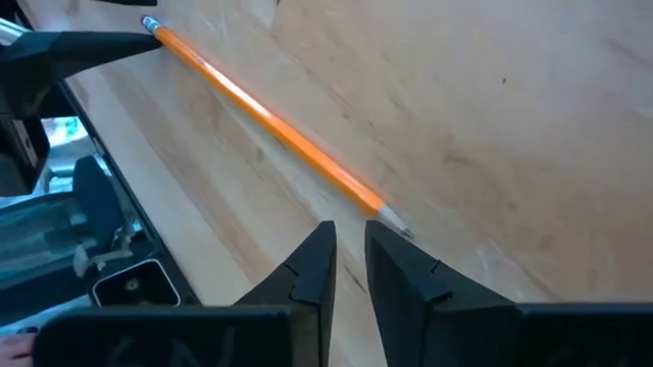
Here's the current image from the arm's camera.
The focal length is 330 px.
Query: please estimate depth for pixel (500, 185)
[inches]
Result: 3
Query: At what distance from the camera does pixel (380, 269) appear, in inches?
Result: 3
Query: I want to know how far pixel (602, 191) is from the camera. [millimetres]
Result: 74
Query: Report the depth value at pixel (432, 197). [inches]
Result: 4
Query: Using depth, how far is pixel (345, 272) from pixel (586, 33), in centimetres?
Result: 10
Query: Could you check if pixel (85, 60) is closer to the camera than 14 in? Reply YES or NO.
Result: YES
